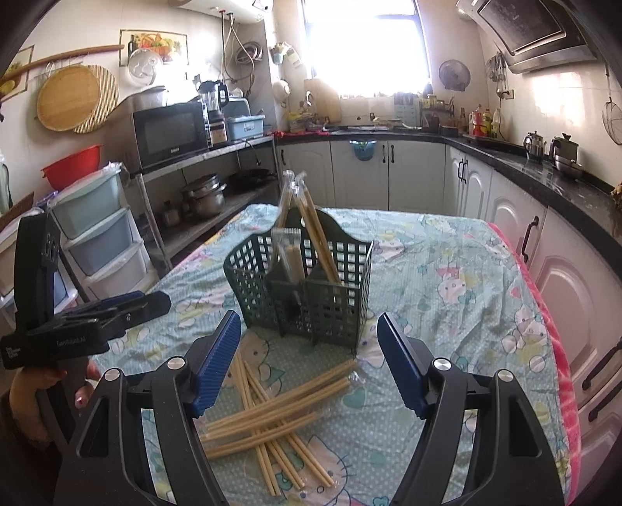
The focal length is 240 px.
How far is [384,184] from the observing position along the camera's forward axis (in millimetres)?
1593

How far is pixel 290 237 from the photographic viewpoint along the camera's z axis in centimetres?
18.8

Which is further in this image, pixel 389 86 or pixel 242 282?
pixel 389 86

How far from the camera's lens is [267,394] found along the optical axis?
0.797 ft

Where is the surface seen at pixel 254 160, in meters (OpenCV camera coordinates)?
(-0.445, -0.772, 1.787)

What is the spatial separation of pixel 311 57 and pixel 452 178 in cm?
172.5

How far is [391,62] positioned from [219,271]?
2250mm

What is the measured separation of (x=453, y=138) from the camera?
111.1 centimetres

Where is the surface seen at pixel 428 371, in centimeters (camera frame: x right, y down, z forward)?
(4.3, 4.2, 7.2)

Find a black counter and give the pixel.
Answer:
(544, 175)

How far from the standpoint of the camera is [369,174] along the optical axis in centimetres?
158.9

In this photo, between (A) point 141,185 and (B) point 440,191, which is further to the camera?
(B) point 440,191

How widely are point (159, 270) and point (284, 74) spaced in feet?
6.64

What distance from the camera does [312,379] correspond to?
251mm

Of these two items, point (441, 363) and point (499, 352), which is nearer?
point (441, 363)

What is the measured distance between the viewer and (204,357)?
81mm

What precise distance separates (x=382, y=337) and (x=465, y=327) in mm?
257

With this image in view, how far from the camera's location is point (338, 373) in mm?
255
